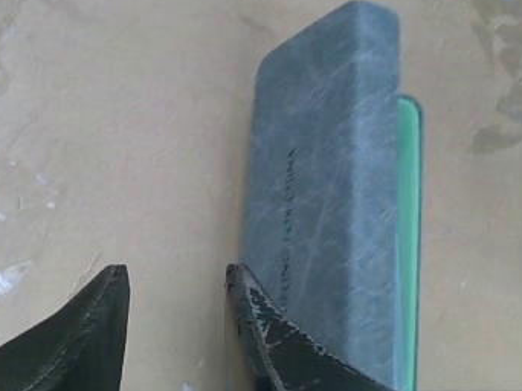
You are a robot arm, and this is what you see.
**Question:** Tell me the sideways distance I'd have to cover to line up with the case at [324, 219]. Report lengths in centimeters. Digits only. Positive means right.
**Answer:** 4.4

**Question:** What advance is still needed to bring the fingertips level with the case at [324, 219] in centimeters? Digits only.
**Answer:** 3.3

